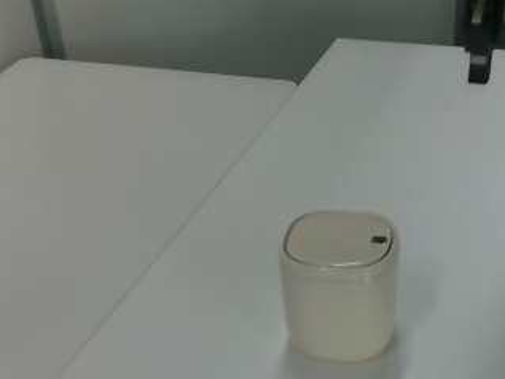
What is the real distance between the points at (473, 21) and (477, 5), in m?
0.018
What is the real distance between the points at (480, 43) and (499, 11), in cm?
3.6
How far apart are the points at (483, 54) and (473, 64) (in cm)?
1.5
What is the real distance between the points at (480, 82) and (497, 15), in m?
0.082
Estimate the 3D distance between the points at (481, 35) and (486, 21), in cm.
2.1
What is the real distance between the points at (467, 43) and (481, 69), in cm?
4.8
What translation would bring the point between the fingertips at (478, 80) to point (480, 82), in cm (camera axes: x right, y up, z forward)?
0.0, -0.3, -0.7
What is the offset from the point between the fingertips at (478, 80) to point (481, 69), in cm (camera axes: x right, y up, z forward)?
-0.1, 0.7, -2.3
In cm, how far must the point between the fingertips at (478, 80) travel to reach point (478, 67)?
2.5
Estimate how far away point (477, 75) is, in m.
1.050
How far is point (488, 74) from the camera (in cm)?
105.1
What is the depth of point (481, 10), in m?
0.969
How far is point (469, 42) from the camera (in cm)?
100.1
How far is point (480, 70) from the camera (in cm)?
104.4
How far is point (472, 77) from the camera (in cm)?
105.2
